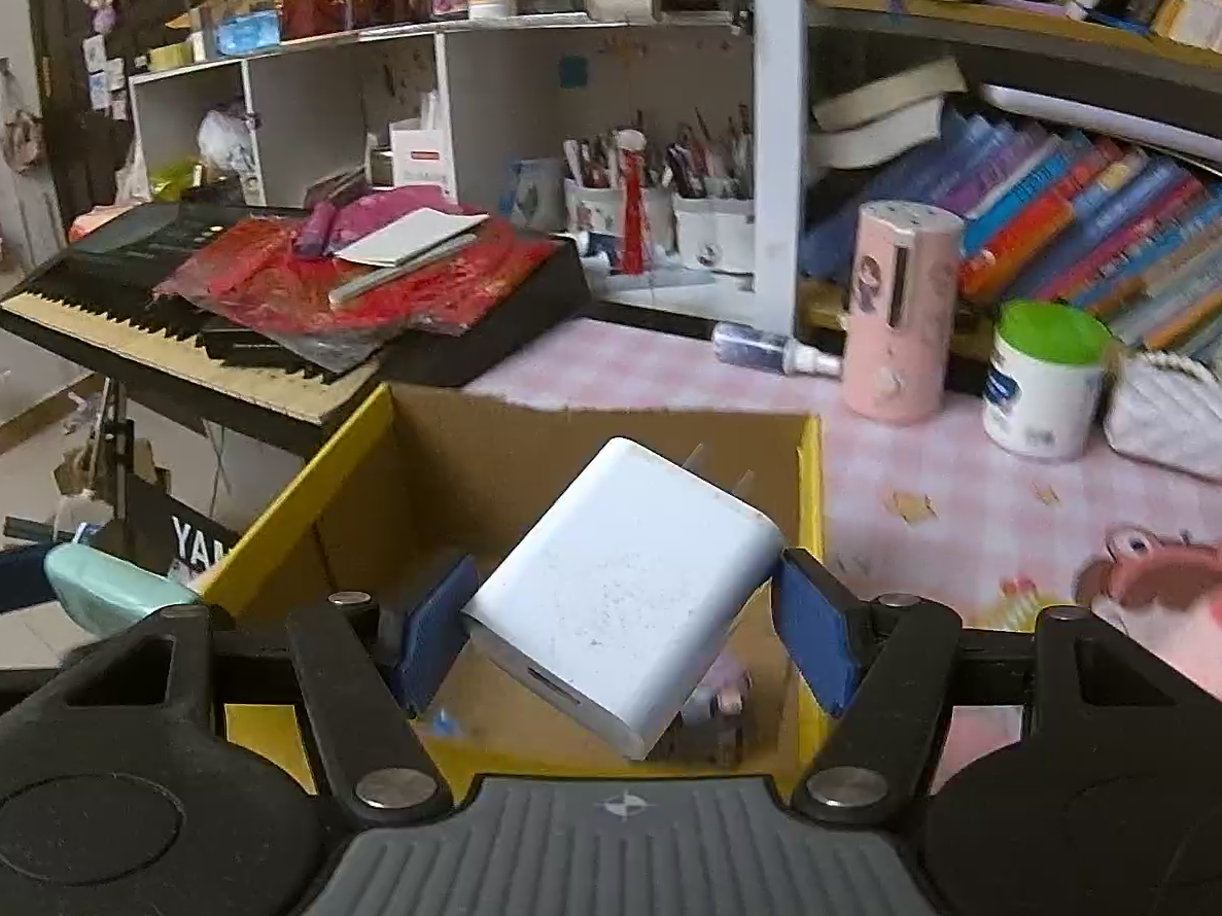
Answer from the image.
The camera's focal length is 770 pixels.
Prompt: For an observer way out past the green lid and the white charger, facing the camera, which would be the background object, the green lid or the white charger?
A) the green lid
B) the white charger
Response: B) the white charger

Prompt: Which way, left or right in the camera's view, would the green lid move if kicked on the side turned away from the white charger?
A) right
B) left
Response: B) left

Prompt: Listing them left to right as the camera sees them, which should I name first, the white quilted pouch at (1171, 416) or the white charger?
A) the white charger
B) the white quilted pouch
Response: A) the white charger

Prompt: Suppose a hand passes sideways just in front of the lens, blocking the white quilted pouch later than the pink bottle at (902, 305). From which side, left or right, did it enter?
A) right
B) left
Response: B) left

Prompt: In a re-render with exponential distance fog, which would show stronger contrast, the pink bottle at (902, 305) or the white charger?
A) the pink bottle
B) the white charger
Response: B) the white charger

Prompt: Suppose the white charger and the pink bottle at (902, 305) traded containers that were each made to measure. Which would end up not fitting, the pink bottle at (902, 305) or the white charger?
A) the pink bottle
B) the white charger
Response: A) the pink bottle

